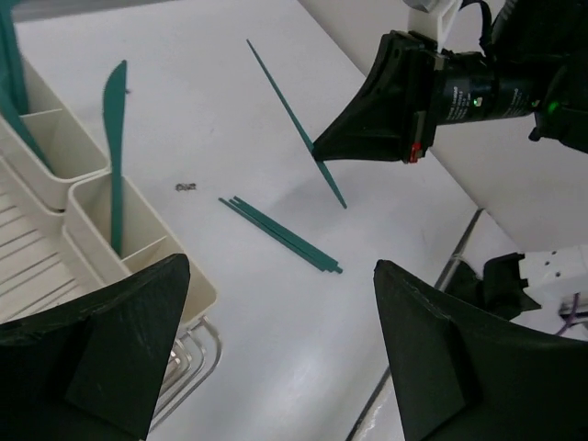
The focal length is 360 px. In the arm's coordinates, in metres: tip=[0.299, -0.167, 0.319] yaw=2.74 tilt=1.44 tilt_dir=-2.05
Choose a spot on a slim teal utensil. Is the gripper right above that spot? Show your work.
Slim teal utensil: at (113, 98)
Spot straight below the gripper: (156, 368)
Error right in the image ≈ -0.091 m
Error up in the image ≈ 0.130 m
Image right, in the arm's axes = (cos(yaw), sin(yaw)) = (cos(2.74), sin(2.74)) = (-0.920, 0.391)
Image up, in the arm's axes = (-sin(yaw), cos(yaw)) = (-0.391, -0.920)
Move = error right × image right + error up × image up = -0.091 × (-0.920, 0.391) + 0.130 × (-0.391, -0.920) = (0.033, -0.155) m
Goal = tip + move = (0.299, -0.167) + (0.033, -0.155) = (0.332, -0.322) m
Length of the move = √(0.033² + (-0.155)²) = 0.158 m
Lined up (within 0.02 m)? 0.158 ≥ 0.02, so no
